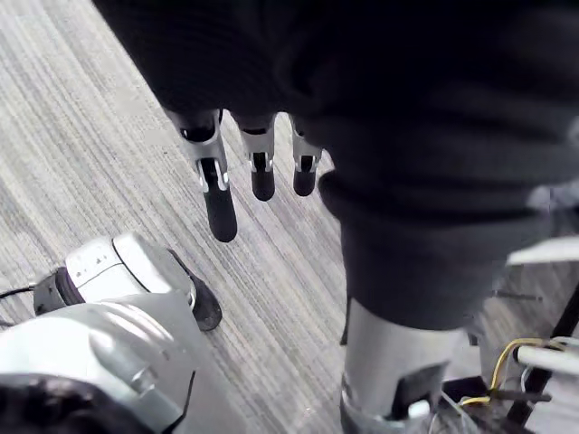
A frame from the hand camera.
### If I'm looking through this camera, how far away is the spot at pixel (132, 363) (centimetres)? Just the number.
11.0

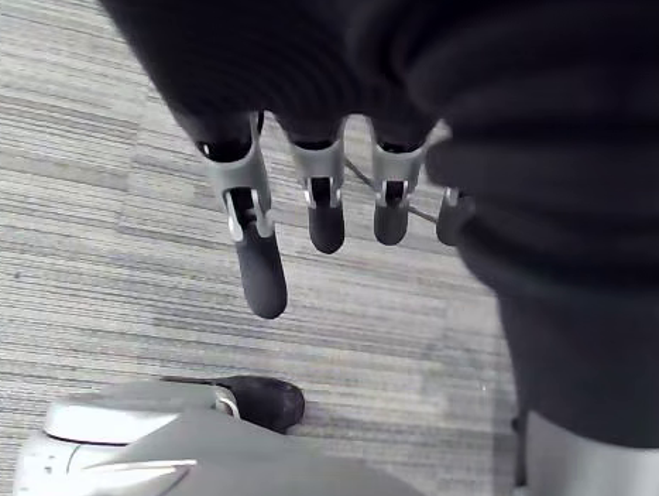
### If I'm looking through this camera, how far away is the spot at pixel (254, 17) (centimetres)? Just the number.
7.3

